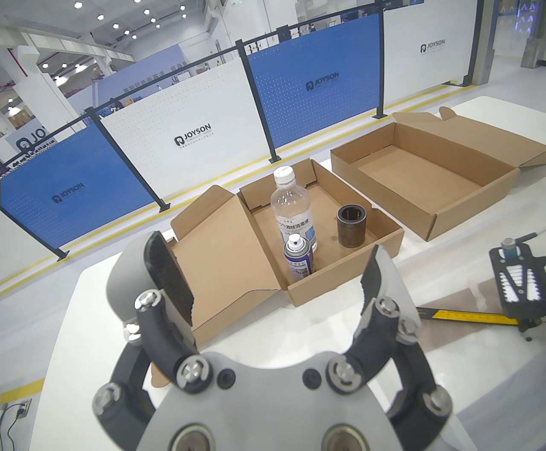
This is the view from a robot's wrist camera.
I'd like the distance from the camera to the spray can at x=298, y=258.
roughly 31 cm

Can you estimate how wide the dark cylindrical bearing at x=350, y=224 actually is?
roughly 5 cm

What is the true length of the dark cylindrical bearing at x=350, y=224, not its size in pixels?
roughly 8 cm

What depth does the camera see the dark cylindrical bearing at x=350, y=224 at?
roughly 35 cm

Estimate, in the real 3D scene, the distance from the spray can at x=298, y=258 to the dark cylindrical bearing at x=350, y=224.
roughly 12 cm

